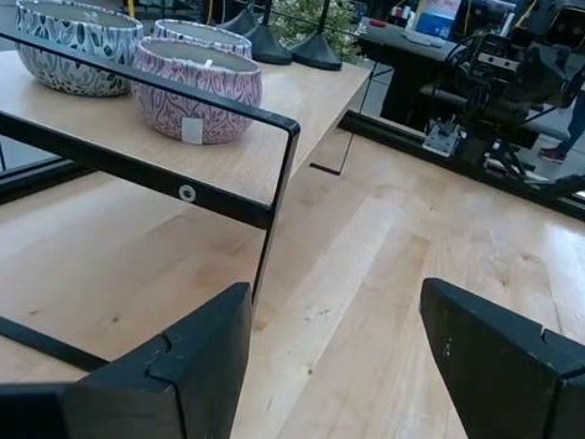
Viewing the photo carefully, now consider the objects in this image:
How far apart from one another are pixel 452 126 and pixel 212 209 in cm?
76.3

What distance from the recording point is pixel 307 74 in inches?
15.51

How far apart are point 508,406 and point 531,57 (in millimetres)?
532

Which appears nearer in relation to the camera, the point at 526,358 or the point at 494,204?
the point at 526,358

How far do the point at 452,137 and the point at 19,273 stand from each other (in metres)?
0.750

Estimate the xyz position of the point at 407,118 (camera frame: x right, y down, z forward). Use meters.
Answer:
(0.300, -0.264, 1.044)

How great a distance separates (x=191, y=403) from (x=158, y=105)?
0.145 metres

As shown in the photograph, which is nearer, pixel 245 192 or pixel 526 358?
pixel 526 358

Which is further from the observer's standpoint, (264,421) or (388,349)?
(388,349)

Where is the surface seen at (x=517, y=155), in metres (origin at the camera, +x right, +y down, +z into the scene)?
(0.399, -0.114, 0.704)

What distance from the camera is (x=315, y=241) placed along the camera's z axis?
1.361ft

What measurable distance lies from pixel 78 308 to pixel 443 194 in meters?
0.505

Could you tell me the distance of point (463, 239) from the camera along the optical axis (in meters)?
0.494

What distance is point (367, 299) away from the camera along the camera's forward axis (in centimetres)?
35.6

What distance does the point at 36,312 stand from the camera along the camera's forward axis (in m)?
0.269

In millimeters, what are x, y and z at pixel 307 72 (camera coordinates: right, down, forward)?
(15, -146, 400)

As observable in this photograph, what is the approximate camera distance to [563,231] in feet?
1.929

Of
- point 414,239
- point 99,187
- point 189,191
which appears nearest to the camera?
point 189,191

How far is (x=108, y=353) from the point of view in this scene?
255 millimetres

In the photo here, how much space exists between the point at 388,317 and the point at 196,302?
162 millimetres

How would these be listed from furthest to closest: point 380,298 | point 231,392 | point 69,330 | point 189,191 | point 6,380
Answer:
1. point 380,298
2. point 69,330
3. point 6,380
4. point 189,191
5. point 231,392

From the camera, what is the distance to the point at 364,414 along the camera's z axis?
0.846 ft

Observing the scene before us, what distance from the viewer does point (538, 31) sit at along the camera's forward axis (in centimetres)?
50.4
